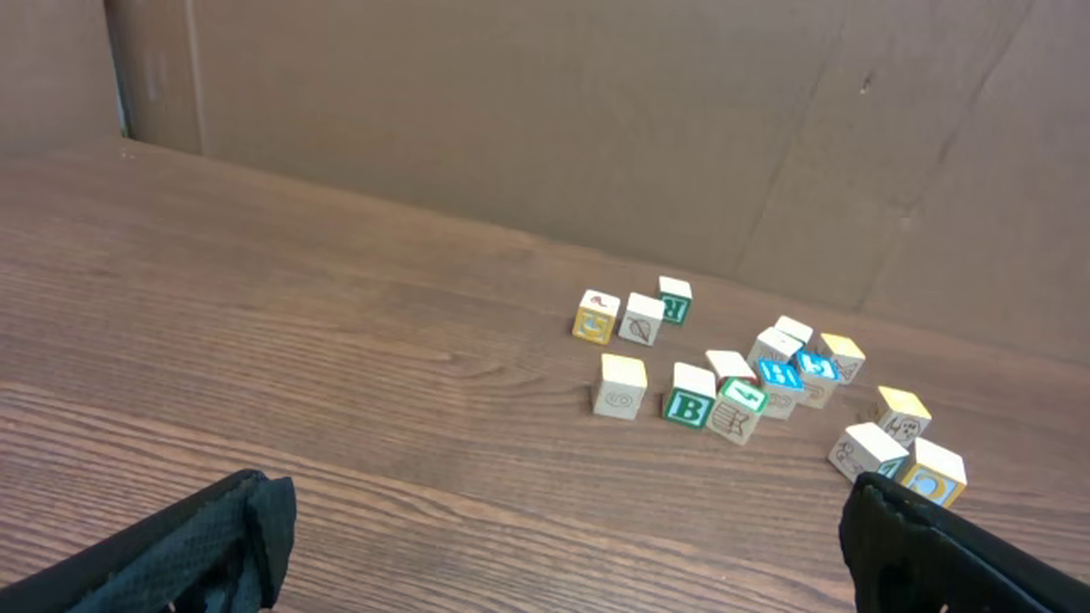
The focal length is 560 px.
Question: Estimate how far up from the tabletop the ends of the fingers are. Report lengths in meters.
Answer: around 0.168m

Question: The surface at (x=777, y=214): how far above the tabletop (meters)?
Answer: around 0.084m

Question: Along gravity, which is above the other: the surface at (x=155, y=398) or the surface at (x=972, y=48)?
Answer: the surface at (x=972, y=48)

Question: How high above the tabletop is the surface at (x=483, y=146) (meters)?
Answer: around 0.076m

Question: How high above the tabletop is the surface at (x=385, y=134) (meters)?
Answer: around 0.062m

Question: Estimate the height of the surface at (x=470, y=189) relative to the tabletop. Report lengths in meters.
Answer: around 0.024m

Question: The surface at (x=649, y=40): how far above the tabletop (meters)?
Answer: around 0.218m

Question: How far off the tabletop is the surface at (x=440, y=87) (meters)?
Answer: around 0.127m

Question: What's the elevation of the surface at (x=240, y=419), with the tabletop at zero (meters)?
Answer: around 0.000m

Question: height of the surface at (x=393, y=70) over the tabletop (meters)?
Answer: around 0.133m

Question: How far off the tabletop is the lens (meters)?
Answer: around 0.244m

